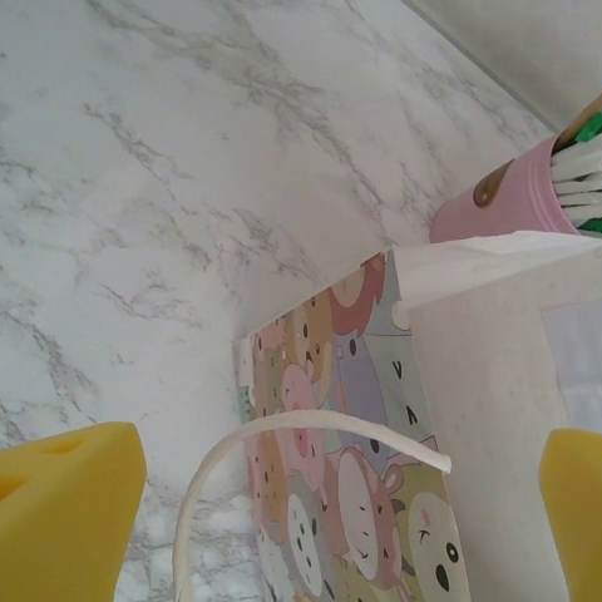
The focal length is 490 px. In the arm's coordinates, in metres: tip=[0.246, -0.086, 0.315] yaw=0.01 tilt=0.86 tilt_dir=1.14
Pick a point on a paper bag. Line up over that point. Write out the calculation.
Paper bag: at (388, 354)
Spot straight below the gripper: (164, 426)
Offset right in the picture ≈ 0.041 m
Offset up in the picture ≈ 0.029 m
Picture right, in the arm's axes = (cos(yaw), sin(yaw)) = (cos(0.01), sin(0.01)) = (1.000, 0.010)
Picture up, in the arm's axes = (-sin(yaw), cos(yaw)) = (-0.010, 1.000)
Move = offset right * picture right + offset up * picture up = 0.041 * (1.000, 0.010) + 0.029 * (-0.010, 1.000) = (0.041, 0.029) m
Goal = tip + move = (0.246, -0.086) + (0.041, 0.029) = (0.287, -0.057) m
Length of the move = sqrt(0.041^2 + 0.029^2) = 0.050 m
Lined up before moving (within 0.02 m)? 0.050 >= 0.02, so no
